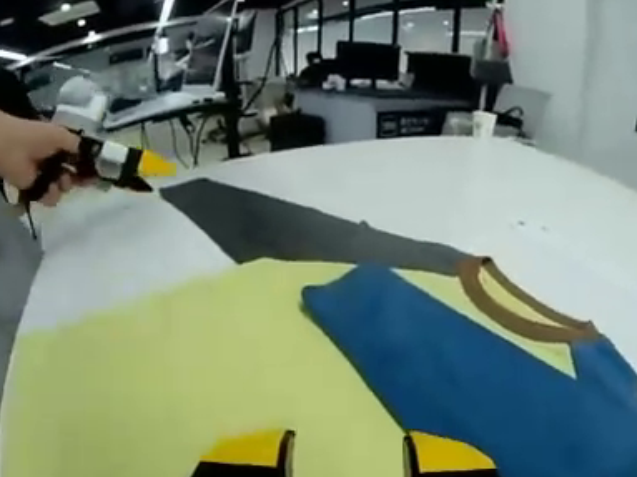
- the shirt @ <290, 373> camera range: 21 cm
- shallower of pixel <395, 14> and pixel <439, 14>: pixel <439, 14>
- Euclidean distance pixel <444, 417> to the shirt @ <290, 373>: 10 cm
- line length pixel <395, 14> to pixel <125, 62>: 454 cm
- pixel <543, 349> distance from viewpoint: 21 cm
